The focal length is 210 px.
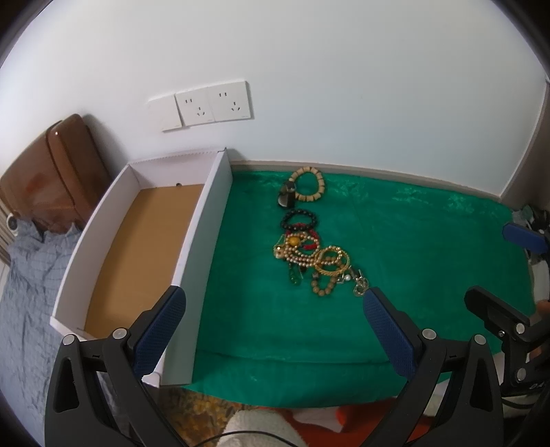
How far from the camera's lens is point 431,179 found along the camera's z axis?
0.47m

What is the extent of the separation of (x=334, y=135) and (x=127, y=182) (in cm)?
56.8

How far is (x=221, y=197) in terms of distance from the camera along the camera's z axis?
0.46 m

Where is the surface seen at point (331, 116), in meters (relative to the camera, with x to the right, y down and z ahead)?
(0.126, -0.242, 0.405)

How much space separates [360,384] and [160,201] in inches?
24.27

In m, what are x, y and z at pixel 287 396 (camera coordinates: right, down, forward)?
(0.022, 0.265, 0.256)

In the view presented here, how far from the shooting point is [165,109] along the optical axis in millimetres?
402

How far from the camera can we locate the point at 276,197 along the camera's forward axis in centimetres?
50.5

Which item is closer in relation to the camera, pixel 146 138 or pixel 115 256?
pixel 115 256

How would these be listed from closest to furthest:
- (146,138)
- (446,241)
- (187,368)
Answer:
(187,368)
(446,241)
(146,138)

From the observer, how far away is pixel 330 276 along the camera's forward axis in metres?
0.38

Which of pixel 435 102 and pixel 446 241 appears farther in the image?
pixel 446 241

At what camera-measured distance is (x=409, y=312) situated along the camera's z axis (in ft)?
1.04

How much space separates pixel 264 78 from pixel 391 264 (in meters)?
0.46

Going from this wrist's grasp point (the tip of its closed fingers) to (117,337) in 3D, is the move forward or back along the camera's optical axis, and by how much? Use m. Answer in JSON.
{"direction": "back", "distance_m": 0.072}

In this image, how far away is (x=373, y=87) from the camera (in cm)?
33.3

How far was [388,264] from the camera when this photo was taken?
1.253 feet

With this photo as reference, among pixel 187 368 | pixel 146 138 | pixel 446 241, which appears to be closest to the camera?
pixel 187 368

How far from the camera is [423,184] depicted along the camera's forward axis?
1.557 ft

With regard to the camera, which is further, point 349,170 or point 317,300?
point 349,170

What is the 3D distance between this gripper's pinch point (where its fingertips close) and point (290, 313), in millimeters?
240

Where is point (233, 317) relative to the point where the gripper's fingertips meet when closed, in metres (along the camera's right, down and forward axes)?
(-0.069, 0.121, 0.210)

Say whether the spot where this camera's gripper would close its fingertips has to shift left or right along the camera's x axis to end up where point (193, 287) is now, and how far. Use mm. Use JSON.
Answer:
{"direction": "left", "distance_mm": 130}

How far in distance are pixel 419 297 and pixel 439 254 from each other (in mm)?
133

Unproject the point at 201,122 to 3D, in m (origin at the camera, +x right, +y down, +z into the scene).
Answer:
(-0.168, -0.247, 0.438)

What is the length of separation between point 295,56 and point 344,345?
531 mm

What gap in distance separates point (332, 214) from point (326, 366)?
0.32 m
